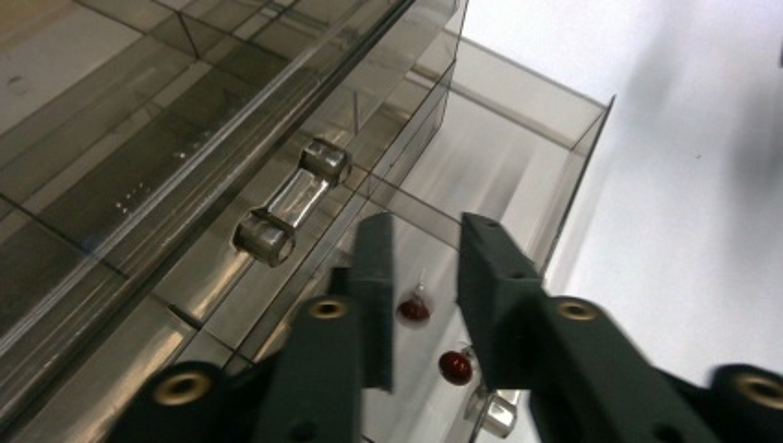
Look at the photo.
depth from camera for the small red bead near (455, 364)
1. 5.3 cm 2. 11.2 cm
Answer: 2. 11.2 cm
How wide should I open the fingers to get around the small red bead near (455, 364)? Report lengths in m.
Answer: 0.010 m
